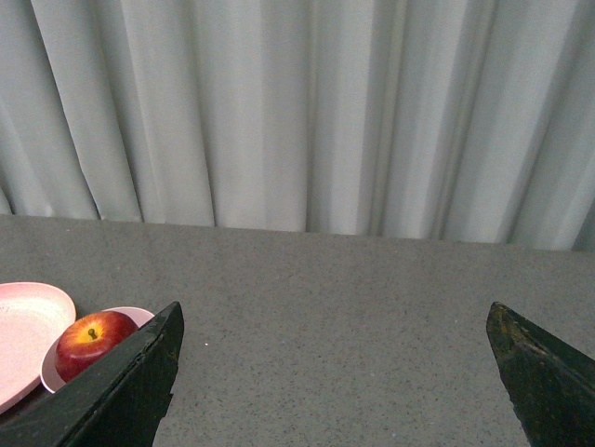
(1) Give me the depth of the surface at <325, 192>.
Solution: The camera is 0.689 m from the surface at <325, 192>.
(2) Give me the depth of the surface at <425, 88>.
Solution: The camera is 0.577 m from the surface at <425, 88>.
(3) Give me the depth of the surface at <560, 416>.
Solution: The camera is 0.075 m from the surface at <560, 416>.
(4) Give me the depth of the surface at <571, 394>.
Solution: The camera is 0.072 m from the surface at <571, 394>.
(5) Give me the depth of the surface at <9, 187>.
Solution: The camera is 0.715 m from the surface at <9, 187>.
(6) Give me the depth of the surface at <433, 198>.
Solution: The camera is 0.662 m from the surface at <433, 198>.
